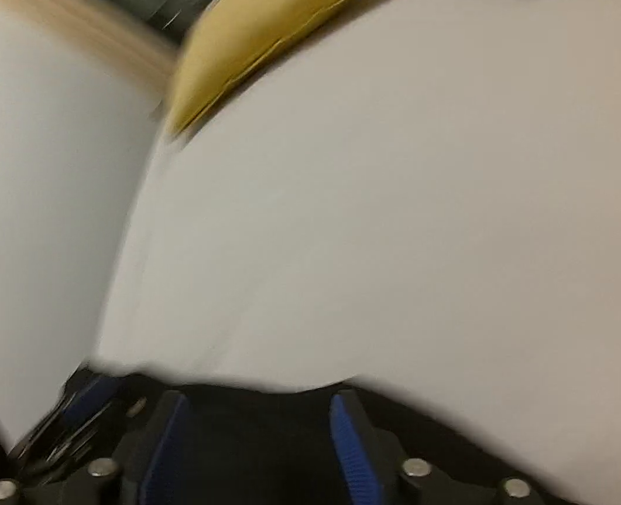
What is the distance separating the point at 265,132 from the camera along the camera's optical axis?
14.76 inches

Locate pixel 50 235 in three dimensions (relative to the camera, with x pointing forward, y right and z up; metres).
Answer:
(1.043, -0.912, 0.093)

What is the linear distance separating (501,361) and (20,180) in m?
1.47

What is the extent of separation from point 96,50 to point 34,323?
1.53 metres

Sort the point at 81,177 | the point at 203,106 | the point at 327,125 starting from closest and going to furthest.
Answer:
the point at 327,125 < the point at 203,106 < the point at 81,177

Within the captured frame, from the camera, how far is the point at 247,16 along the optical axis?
0.42m

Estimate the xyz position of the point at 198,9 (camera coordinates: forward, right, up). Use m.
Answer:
(2.363, -0.802, 2.038)

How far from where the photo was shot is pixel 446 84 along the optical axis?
247 millimetres

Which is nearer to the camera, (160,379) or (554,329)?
(554,329)

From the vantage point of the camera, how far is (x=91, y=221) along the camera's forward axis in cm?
121.2

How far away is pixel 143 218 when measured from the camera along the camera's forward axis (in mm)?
485

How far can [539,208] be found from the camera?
0.16 meters

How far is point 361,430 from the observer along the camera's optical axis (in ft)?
0.30

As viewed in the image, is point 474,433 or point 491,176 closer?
point 474,433

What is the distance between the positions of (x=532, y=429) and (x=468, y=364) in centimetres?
4.4

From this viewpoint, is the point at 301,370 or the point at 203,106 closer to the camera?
the point at 301,370

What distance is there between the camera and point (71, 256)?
3.566 ft

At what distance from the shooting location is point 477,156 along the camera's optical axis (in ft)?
0.66

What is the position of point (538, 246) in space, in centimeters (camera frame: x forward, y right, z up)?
(15.5, 11.4, 0.7)

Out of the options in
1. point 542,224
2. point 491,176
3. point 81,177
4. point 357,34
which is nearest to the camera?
point 542,224

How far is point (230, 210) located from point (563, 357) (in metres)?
0.29

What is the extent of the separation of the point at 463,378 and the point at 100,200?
4.870 ft
